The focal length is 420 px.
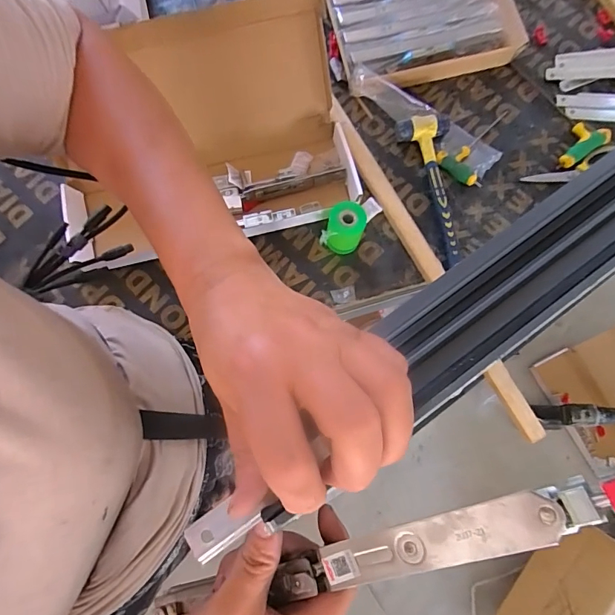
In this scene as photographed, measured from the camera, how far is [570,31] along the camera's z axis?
0.753 m

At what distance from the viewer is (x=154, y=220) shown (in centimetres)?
25.0

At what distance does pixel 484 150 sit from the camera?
0.676 m

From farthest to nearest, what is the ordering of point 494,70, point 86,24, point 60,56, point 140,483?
point 494,70 → point 140,483 → point 86,24 → point 60,56

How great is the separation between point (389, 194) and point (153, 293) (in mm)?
374

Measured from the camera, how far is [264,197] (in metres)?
0.638

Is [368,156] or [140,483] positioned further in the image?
[368,156]

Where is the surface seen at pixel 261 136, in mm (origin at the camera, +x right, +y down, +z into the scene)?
(-71, -252, 661)

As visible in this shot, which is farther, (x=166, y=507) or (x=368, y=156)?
(x=368, y=156)

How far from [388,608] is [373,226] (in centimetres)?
128.6

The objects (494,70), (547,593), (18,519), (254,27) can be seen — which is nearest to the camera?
(18,519)

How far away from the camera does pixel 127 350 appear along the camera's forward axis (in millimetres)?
373

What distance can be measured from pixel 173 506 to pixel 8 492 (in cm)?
19.4

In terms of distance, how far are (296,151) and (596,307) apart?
1475 mm

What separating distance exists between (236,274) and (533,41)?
77.0 centimetres

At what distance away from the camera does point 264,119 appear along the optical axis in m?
0.655

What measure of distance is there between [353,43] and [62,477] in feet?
2.415

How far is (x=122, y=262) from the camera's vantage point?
1.976 ft

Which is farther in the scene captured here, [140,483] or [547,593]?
[547,593]

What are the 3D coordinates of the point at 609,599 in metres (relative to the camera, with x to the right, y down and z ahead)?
(0.786, 0.769, 1.041)

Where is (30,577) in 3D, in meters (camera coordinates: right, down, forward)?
(-0.138, 0.135, 0.193)

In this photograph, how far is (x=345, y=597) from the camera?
22.0 cm

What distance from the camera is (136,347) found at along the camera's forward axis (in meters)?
0.386
